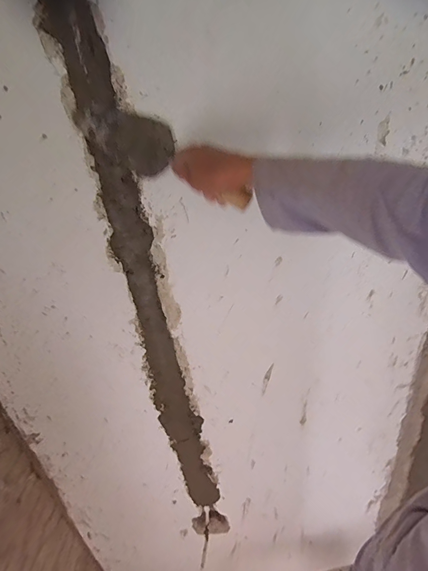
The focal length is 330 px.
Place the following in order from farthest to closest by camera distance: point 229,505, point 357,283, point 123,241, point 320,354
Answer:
point 229,505 → point 320,354 → point 357,283 → point 123,241

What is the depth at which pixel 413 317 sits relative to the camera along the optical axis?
726 mm

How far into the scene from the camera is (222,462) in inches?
37.62

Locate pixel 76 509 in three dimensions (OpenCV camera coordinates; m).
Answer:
(-0.424, 0.689, 1.031)

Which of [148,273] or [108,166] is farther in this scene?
[148,273]

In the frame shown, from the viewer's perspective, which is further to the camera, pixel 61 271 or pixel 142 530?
pixel 142 530

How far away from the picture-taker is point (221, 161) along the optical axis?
0.457 meters

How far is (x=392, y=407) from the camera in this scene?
87.4 cm

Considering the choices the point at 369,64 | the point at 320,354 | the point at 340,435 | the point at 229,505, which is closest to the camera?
the point at 369,64

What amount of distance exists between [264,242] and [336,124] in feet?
0.734

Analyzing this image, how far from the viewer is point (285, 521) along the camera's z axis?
3.623 feet

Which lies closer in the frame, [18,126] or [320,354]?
[18,126]

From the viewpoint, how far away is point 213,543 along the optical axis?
3.736 feet

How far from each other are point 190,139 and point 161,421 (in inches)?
26.21

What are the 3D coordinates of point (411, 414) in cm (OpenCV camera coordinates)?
(52.2, 34.2, 88.5)

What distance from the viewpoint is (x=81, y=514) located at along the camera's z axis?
41.42 inches

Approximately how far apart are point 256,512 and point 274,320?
0.741 metres

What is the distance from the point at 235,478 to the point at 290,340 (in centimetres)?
51.7

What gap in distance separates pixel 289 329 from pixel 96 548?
3.454ft

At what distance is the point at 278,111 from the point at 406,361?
2.079 ft

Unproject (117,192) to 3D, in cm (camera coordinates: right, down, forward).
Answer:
(-16.4, -15.8, 57.0)

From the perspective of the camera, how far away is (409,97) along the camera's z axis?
511 mm

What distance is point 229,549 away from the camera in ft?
3.787
